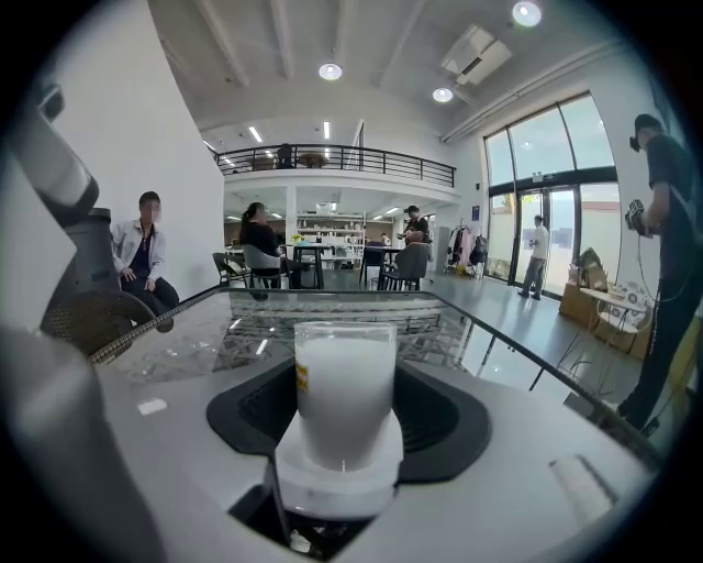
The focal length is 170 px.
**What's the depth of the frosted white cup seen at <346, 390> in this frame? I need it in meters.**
0.15 meters, roughly.

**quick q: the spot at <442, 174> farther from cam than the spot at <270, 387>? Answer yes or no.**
Yes.

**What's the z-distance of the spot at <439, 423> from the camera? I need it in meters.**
0.14 meters, roughly.

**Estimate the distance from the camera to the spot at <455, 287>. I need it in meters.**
Estimated at 2.99 meters.

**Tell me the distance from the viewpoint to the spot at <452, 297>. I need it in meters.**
2.41 meters or so.

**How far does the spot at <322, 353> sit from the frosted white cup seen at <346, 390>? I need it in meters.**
Straight line: 0.05 meters.

